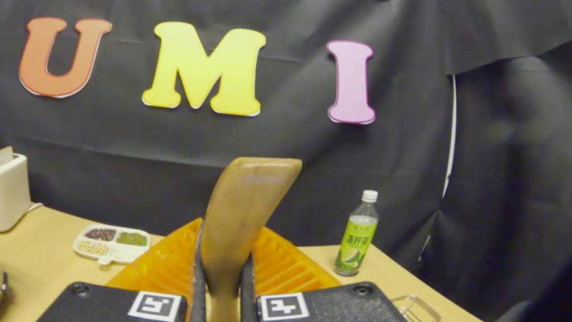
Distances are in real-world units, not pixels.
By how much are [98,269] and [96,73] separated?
600 mm

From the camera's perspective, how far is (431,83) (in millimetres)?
874

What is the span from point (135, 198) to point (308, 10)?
87.2cm

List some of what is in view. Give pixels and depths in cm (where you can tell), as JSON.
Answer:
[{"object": "white upright container", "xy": [6, 192], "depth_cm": 31.1}, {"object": "wooden spoon", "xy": [241, 211], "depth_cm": 9.1}, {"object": "clear container", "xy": [413, 314]}, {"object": "green bottle", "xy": [356, 233], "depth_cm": 51.0}, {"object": "small sectioned tray", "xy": [112, 243], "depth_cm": 45.3}]

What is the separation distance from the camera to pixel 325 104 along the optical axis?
0.802m

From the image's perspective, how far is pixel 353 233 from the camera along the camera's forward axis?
0.518 meters

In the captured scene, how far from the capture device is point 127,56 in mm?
615

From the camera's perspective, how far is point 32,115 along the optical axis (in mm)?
510

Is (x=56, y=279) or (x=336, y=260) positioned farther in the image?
(x=336, y=260)

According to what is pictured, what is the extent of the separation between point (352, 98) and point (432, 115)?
1.153ft

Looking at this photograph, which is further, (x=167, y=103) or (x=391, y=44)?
(x=391, y=44)

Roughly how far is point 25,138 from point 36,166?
103 millimetres

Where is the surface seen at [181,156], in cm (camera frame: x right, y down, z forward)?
(-28.8, -0.9, 70.6)

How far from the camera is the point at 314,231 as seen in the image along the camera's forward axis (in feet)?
2.806

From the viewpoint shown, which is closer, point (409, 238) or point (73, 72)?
point (73, 72)

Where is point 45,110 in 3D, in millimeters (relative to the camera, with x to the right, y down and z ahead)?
(-681, -135, 527)

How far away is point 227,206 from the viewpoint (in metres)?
0.090

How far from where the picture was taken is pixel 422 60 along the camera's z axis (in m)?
0.864
